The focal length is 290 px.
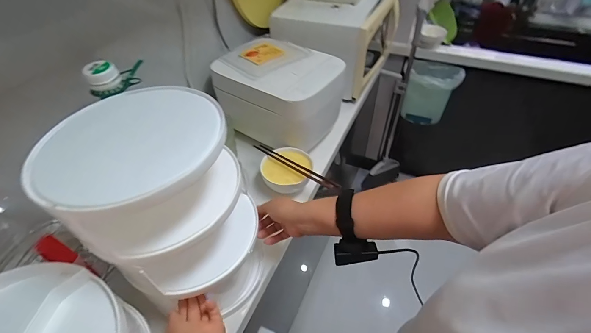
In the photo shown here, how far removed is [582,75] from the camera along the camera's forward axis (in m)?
1.150

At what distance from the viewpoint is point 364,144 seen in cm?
180.3

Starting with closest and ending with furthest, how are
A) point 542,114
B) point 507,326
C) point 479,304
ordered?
point 507,326
point 479,304
point 542,114

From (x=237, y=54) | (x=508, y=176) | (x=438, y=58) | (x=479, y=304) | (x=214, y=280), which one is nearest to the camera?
(x=479, y=304)

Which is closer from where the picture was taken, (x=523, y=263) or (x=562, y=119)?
(x=523, y=263)

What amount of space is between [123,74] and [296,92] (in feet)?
1.164

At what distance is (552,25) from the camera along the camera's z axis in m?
1.413

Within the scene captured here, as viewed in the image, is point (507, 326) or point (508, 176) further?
point (508, 176)

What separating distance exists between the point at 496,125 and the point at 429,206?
150.8cm

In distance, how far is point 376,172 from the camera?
1625mm

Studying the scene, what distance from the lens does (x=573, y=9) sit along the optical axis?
1380 millimetres

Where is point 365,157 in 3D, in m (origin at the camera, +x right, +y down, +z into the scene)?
(0.443, -0.055, 1.865)

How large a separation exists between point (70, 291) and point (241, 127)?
1.839 ft

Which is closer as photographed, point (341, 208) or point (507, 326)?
point (507, 326)

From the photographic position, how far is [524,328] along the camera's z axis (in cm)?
20.7

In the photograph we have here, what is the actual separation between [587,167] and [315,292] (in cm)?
128.7

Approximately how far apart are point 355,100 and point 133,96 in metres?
0.729

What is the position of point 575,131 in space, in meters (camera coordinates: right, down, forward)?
(1.436, -0.179, 1.507)

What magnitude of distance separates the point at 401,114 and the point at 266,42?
2.684ft

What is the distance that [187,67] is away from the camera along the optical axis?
0.777 m

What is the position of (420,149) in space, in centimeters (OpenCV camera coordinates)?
(76.9, -10.3, 180.5)

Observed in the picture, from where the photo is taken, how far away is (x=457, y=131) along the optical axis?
5.461 feet

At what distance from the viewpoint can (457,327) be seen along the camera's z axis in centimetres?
25.8
